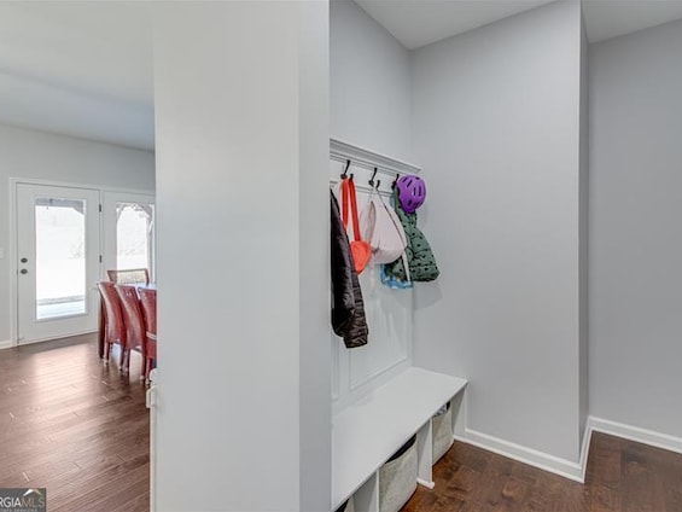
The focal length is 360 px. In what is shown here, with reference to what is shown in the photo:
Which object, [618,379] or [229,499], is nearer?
[229,499]

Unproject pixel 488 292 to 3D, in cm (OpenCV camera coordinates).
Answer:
(93, 23, 225)

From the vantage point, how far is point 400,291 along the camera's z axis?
2.47 meters

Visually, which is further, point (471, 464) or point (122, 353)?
point (122, 353)

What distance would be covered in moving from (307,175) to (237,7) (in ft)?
1.88

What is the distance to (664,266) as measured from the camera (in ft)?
7.13

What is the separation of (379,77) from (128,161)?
4.85 meters

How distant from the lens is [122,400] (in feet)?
9.97

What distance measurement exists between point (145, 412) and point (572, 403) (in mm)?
2905

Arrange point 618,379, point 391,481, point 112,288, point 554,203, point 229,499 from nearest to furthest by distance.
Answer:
1. point 229,499
2. point 391,481
3. point 554,203
4. point 618,379
5. point 112,288

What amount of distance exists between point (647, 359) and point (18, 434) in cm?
415

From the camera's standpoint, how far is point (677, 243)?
2132mm

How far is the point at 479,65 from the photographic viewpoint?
2.23 m

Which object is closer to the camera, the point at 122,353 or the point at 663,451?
the point at 663,451

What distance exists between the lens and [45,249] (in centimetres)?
487

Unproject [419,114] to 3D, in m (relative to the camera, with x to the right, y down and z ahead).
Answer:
(0.55, -0.99, 2.51)

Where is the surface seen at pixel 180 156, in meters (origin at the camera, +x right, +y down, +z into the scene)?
(-0.57, -0.36, 1.32)

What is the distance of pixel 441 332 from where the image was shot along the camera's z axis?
246 cm

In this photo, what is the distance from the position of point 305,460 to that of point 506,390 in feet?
5.39

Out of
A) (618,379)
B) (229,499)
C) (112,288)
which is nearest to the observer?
(229,499)

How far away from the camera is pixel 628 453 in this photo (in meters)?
2.13

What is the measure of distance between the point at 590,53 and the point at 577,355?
2010 mm

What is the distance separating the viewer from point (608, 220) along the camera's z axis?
2.35 m
